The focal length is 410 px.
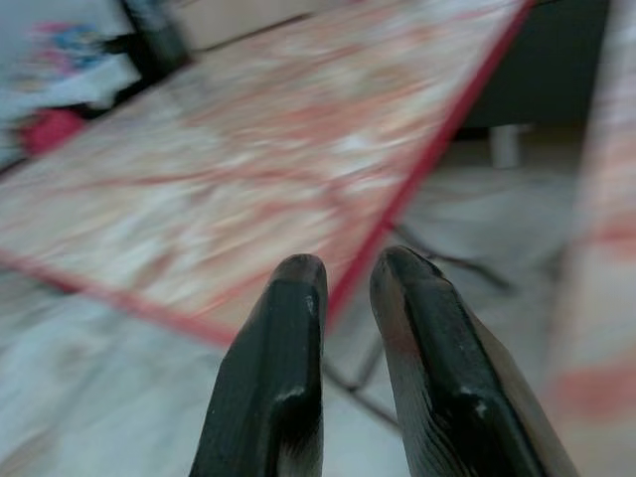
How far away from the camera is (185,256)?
26.5 centimetres

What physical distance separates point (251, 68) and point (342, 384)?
607 millimetres

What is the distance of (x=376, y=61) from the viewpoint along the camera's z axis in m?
0.49

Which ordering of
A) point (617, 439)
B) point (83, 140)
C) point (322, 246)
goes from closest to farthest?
point (617, 439), point (322, 246), point (83, 140)

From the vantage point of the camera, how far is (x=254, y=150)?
381 millimetres

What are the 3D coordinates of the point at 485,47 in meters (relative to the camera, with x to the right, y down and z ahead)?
(0.168, -0.197, 0.408)

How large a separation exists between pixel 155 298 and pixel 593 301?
0.22 metres

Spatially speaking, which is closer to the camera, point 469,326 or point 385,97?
point 469,326

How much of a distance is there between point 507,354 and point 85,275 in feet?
1.00

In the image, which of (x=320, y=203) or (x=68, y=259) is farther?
(x=68, y=259)

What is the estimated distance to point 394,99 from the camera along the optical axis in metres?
0.37

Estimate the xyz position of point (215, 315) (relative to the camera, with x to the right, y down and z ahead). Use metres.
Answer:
(-0.054, 0.039, 0.208)

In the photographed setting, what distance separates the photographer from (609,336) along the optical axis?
133mm

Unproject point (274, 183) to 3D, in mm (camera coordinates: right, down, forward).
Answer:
(-35, -43, 309)

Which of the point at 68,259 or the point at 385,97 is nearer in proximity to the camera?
the point at 68,259

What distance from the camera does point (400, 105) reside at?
1.154 feet

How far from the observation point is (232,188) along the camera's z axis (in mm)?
329

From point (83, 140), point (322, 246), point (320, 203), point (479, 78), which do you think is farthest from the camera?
point (83, 140)

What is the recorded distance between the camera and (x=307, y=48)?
0.73 metres

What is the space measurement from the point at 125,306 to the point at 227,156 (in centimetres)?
18.9

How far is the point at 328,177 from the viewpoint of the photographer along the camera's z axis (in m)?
0.29

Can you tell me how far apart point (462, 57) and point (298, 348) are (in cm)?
42.2
